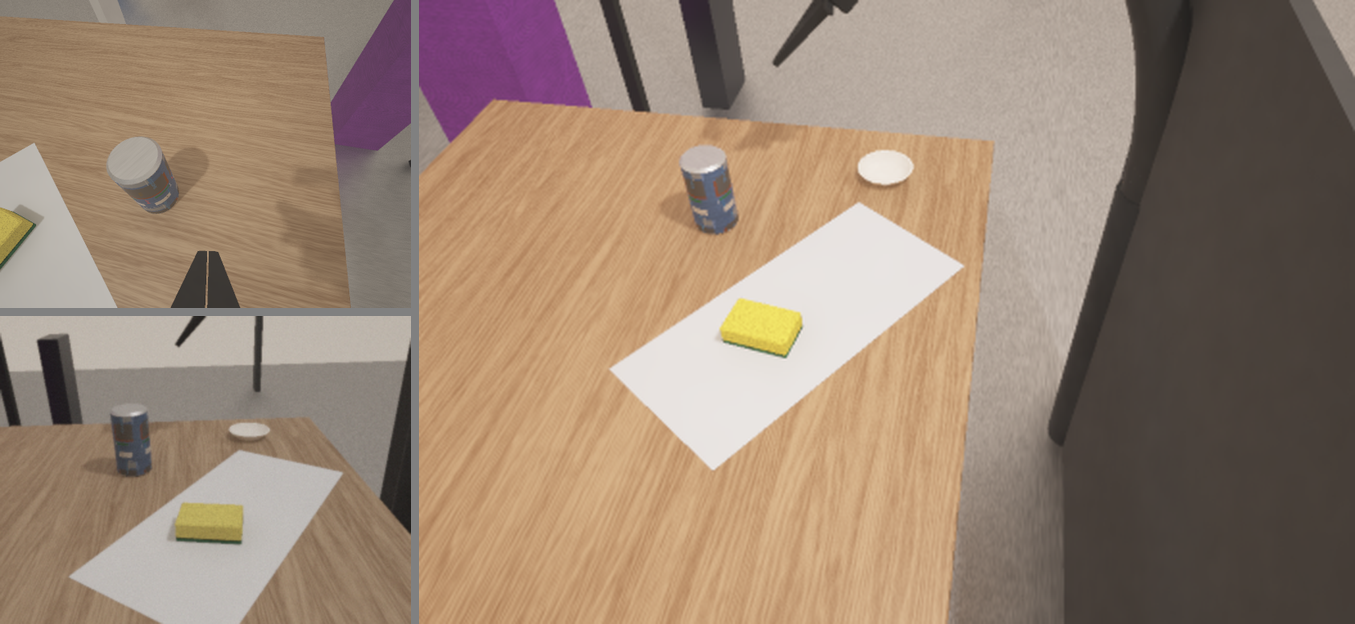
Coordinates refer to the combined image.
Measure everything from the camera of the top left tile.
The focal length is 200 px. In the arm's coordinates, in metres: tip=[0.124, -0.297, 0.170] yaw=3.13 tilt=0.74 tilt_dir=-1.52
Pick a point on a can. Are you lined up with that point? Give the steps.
Can: pixel (144, 174)
Where the gripper would land, going straight down: (215, 272)
Offset right in the picture ≈ -0.078 m
Offset up in the picture ≈ 0.087 m
Picture right, in the arm's axes = (cos(yaw), sin(yaw)) = (cos(3.13), sin(3.13)) = (-1.000, 0.012)
Picture up, in the arm's axes = (-sin(yaw), cos(yaw)) = (-0.012, -1.000)
Move = offset right × picture right + offset up × picture up = -0.078 × (-1.000, 0.012) + 0.087 × (-0.012, -1.000) = (0.077, -0.088) m
Target = tip + move = (0.124, -0.297) + (0.077, -0.088) = (0.201, -0.385) m
Length of the move = √(0.077² + (-0.088)²) = 0.117 m
Lined up (within 0.02 m)? 0.117 ≥ 0.02, so no
